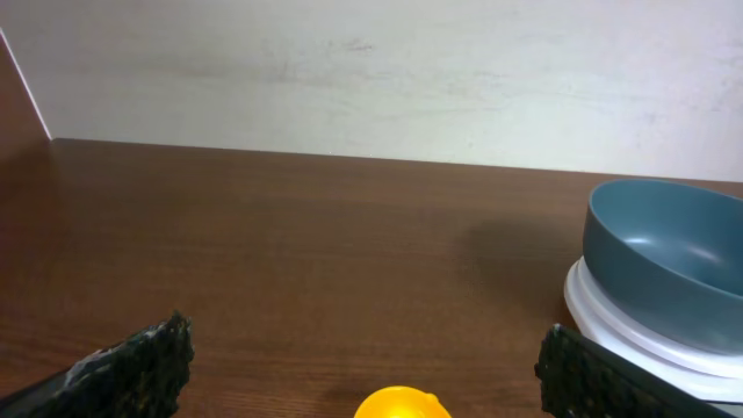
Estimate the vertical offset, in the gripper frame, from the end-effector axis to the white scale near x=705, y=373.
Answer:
Estimate: 14.5 centimetres down.
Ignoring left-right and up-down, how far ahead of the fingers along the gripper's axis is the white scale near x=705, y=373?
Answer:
Something like 11.4 centimetres.
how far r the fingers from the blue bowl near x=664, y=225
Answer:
It measures 38.1 centimetres.
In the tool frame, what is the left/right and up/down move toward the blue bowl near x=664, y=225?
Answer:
It's 27.8 centimetres right and 9.8 centimetres down.
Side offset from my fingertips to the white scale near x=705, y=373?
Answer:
23.3 centimetres right.
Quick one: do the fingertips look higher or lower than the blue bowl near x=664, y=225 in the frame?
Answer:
The fingertips are lower in the frame.
